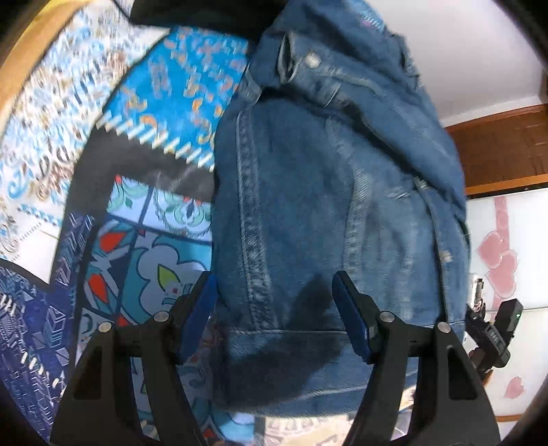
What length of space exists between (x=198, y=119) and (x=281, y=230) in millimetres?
106

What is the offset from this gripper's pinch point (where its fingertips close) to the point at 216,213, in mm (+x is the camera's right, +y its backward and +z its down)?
(-39, -10, -40)

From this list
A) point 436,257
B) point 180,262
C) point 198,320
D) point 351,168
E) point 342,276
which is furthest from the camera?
point 436,257

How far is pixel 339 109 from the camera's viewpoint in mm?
173

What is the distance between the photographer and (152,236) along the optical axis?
0.121m

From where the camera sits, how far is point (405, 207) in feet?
0.596

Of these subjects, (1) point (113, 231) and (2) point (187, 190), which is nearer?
(1) point (113, 231)

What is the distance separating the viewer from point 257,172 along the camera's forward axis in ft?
0.460

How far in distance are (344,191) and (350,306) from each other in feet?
0.291

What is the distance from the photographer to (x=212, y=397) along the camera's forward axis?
95mm

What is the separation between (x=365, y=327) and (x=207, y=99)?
186 mm

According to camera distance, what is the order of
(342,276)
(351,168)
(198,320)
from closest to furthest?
(198,320) < (342,276) < (351,168)

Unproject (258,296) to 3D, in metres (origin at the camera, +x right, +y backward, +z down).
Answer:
(-0.010, -0.115, 0.043)

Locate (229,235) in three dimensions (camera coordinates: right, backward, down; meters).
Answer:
(-0.028, -0.131, 0.009)

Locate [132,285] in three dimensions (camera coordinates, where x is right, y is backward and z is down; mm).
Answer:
(-90, -105, 40)

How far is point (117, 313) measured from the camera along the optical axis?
3.74 inches

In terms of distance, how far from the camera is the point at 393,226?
0.535 feet

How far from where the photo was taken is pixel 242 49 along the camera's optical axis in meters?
0.179

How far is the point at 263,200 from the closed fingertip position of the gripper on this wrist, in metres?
0.049

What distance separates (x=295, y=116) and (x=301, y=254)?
10.8 cm

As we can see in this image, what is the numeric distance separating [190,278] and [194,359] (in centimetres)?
5.4

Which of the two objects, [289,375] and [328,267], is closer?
[289,375]

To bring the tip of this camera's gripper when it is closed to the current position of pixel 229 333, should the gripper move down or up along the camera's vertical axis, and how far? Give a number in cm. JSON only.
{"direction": "down", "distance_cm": 3.2}

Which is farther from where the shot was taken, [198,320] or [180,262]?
[180,262]

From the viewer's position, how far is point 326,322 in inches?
4.42

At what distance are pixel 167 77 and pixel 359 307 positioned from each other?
20.5cm

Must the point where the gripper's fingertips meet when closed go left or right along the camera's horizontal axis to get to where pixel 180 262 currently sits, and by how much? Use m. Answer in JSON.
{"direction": "left", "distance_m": 0.061}
